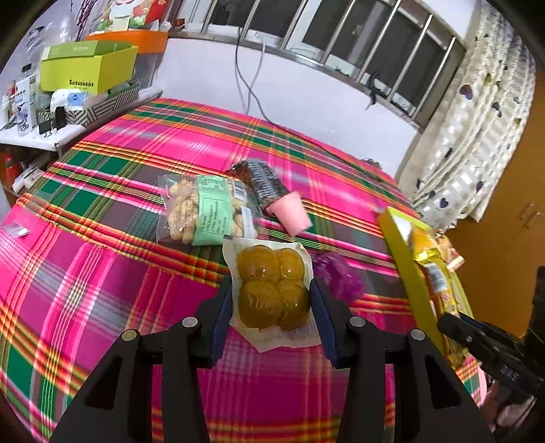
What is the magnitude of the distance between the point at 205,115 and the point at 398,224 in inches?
18.24

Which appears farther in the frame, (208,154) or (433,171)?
(433,171)

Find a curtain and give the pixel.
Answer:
[477,136]

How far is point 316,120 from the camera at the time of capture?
661 millimetres

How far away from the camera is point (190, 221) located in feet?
0.575

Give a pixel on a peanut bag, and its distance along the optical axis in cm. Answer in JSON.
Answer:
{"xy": [204, 211], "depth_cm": 17.9}

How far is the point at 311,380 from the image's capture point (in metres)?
0.134

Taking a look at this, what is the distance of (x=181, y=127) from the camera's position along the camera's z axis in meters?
0.342

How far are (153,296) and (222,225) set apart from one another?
0.284 ft

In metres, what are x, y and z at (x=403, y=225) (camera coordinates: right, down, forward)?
(0.222, -0.006, 0.300)

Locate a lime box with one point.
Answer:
(85, 67)

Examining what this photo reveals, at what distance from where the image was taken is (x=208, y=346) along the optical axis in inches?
2.63

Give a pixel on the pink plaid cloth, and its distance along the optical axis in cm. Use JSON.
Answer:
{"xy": [102, 273], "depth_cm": 13.1}

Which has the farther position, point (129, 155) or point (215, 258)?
point (129, 155)

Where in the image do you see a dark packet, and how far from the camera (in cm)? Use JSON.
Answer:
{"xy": [262, 180], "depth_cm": 25.4}

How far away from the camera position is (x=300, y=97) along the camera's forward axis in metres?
0.607

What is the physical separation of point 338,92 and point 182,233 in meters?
0.699

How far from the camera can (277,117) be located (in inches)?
25.95

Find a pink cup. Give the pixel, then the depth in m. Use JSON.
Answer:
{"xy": [293, 211], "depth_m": 0.229}

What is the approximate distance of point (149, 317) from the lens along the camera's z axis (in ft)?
0.419

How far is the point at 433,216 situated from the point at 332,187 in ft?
2.515

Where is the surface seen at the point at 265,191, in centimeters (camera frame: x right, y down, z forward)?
(-0.6, -4.4, 24.5)

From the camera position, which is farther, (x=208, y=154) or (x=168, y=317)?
(x=208, y=154)
